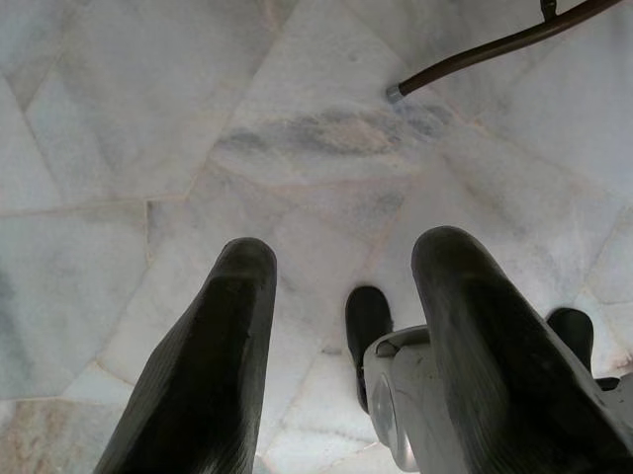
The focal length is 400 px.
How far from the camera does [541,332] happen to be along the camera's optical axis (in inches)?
2.56

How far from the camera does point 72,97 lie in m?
0.69

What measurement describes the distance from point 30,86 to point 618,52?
3.242 feet

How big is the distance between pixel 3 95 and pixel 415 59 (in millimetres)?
710

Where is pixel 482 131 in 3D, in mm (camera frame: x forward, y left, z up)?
(651, -262, 171)

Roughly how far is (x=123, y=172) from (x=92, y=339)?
0.28m

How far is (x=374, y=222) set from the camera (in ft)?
2.12

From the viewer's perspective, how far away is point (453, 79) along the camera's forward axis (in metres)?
0.66

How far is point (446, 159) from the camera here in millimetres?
650

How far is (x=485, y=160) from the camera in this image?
64.8cm

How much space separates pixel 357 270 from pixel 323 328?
0.11 m

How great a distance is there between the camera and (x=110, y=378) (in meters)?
0.65

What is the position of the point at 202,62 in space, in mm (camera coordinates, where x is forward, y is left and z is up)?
(678, 201, 296)

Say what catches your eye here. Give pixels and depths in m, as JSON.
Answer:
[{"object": "table leg", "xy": [475, 54], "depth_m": 0.568}]

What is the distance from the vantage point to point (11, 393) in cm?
65.3
